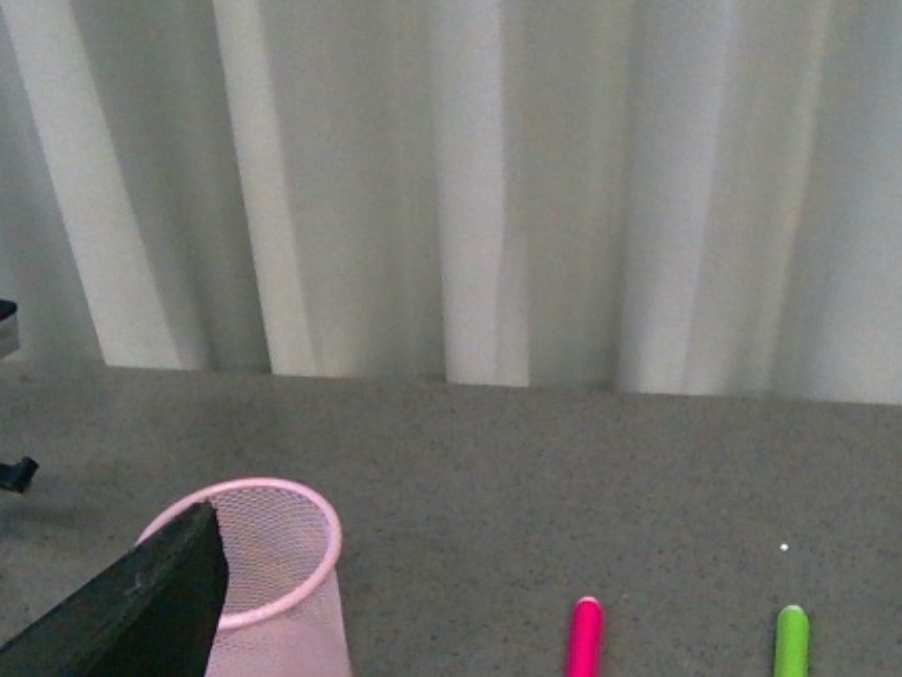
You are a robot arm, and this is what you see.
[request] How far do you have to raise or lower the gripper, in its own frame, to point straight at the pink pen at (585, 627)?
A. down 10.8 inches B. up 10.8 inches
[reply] A
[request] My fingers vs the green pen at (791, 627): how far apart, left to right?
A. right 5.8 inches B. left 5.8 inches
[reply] A
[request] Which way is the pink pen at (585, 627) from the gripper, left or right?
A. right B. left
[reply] A
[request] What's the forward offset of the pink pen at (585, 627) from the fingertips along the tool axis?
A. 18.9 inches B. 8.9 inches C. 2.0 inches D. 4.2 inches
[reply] B
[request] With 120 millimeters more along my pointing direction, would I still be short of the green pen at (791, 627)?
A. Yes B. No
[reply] A
